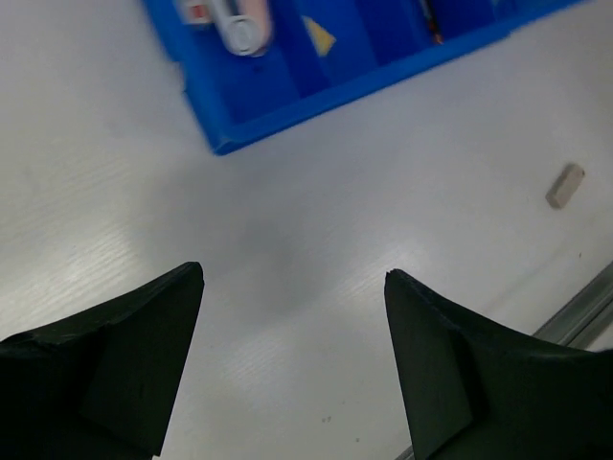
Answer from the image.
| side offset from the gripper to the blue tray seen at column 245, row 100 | Left 4 cm. |
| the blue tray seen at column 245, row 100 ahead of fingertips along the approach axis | 19 cm. |
